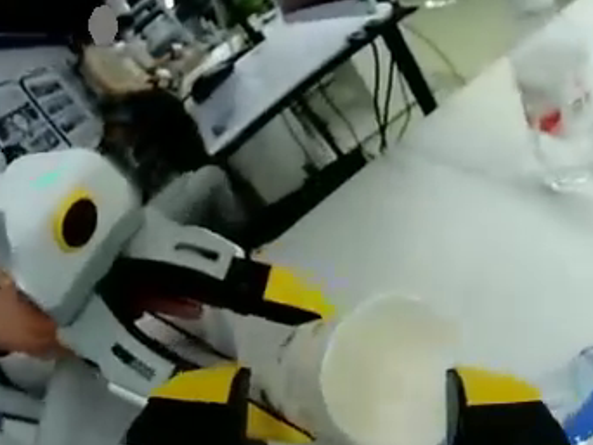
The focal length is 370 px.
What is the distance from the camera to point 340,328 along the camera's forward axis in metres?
0.12

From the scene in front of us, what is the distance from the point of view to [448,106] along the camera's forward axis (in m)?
0.42

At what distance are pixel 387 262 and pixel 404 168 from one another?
0.13 m

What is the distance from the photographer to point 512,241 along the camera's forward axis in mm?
253

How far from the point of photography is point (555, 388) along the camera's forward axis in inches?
6.14

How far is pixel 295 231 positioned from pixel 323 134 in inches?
47.31

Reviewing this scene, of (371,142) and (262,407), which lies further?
(371,142)

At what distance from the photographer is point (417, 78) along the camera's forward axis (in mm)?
578

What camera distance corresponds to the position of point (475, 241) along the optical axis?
275mm

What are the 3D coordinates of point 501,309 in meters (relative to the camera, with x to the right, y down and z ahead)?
(0.142, 0.064, 0.224)

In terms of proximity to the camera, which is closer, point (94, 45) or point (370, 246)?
point (370, 246)

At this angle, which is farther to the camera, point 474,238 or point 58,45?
point 58,45

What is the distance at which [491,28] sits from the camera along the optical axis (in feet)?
6.77

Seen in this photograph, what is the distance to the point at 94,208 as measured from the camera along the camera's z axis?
5.85 inches

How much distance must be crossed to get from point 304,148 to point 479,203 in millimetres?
1393

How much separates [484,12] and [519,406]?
10.314ft

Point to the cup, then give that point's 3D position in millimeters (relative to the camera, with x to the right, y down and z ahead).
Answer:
(373,374), at (25, 53, 117)

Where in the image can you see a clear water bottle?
[555, 103]

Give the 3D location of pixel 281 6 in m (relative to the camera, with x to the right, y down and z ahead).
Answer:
(-0.036, -0.402, 0.602)
